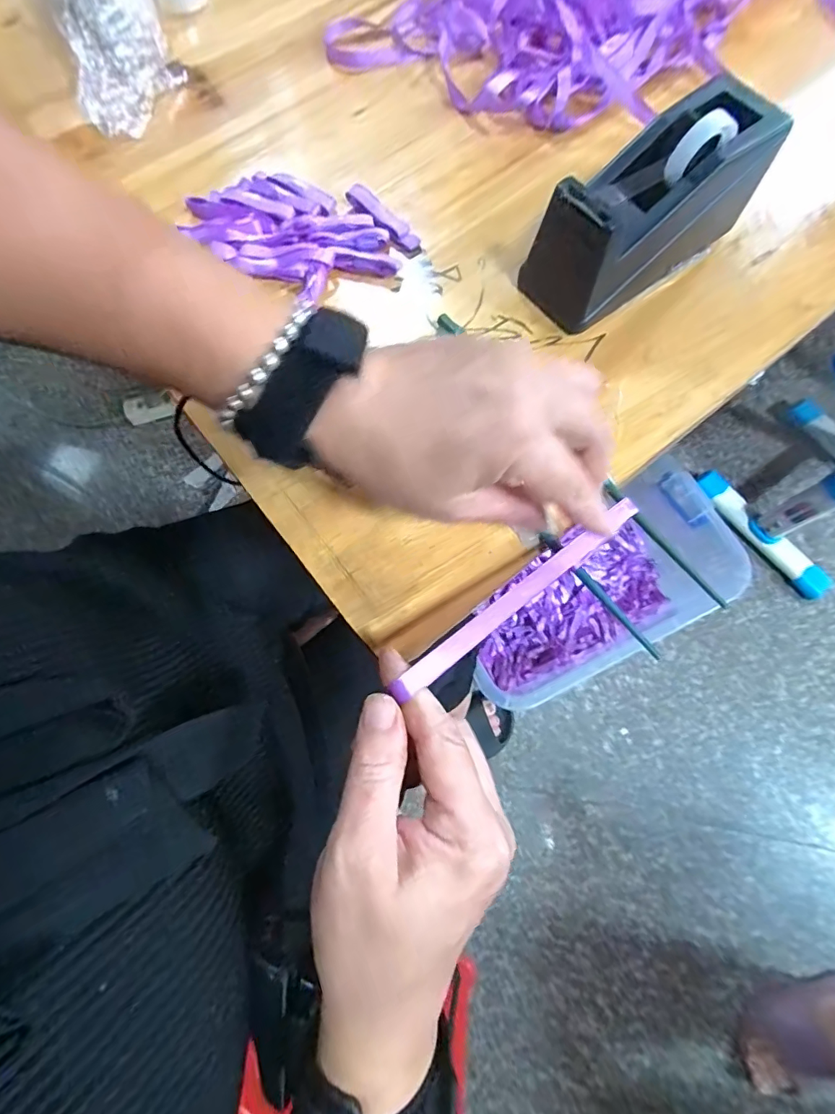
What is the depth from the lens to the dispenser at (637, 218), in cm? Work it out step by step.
Edge pixels: (520, 291), (786, 112)
Physical span across the view: about 19.7 cm
Span in the image = sqrt((786 - 520)^2 + (291 - 112)^2) = 321 px
Focal length: about 470 px
Depth = focal length * physical span / span in the image = 470 * 19.7 / 321 = 28.8 cm
